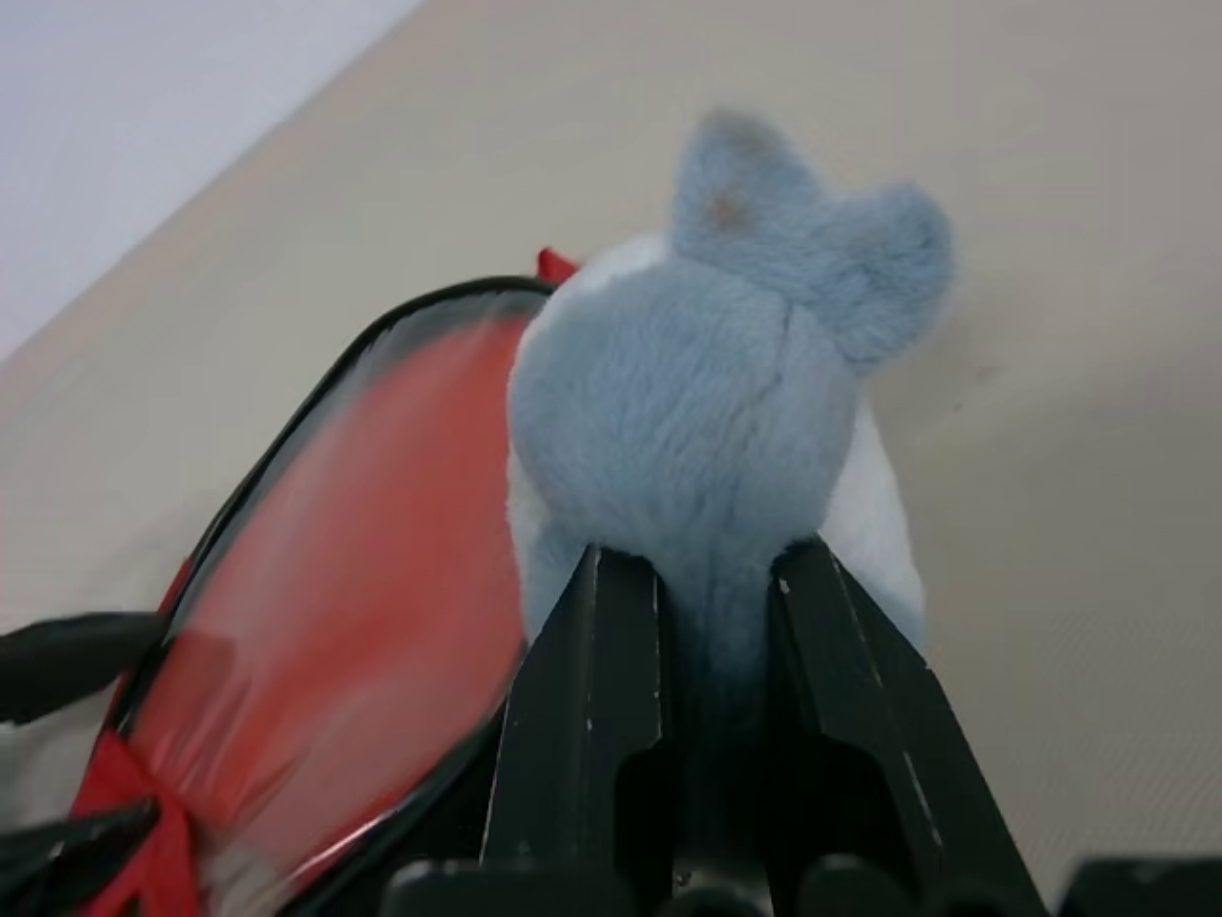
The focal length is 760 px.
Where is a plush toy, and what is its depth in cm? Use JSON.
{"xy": [707, 419], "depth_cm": 7.7}
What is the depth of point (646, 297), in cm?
8.5
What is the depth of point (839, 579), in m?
0.074
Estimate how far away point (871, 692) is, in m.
0.063
